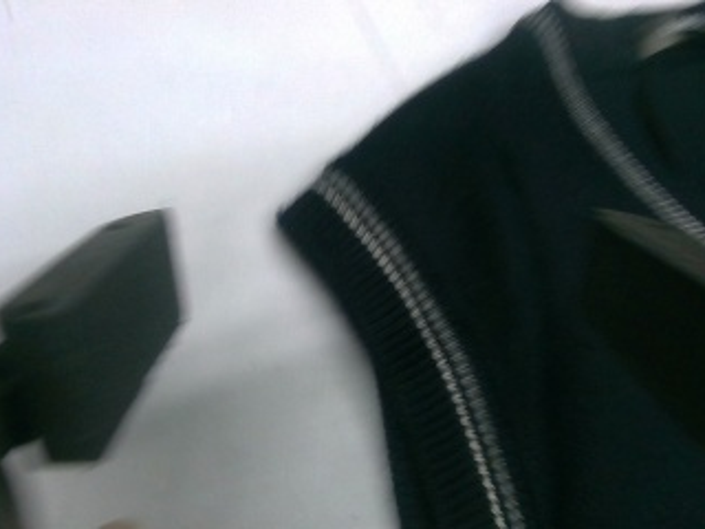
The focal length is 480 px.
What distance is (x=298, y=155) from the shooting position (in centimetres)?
14.3

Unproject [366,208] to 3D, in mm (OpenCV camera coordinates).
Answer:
(4, -16, 140)

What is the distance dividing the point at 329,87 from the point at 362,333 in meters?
0.082

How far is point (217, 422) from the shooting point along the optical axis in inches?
4.29

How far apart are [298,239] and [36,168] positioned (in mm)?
70

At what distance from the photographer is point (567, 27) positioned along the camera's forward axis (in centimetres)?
20.0

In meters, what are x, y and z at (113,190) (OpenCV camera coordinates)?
(-0.063, -0.019, 0.125)

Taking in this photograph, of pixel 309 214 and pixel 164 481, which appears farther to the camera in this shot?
pixel 309 214

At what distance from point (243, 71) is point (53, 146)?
0.058 m

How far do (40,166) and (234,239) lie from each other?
53 millimetres

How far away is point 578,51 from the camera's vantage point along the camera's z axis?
7.78 inches

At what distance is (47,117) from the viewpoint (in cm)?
12.8

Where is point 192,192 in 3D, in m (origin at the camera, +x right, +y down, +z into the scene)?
(-0.044, -0.020, 0.130)

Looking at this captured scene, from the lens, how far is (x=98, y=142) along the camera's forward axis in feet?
0.423

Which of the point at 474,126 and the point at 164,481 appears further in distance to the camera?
the point at 474,126

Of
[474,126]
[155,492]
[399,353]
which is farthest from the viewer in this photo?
[474,126]

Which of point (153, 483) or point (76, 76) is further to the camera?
point (76, 76)

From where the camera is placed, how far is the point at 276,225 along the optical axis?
13.3cm

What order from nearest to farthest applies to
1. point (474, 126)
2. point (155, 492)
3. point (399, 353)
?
point (155, 492) → point (399, 353) → point (474, 126)

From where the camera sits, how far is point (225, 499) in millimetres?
103

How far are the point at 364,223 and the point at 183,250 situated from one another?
0.050 metres

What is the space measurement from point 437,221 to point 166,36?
102 millimetres

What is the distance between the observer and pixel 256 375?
11.5cm
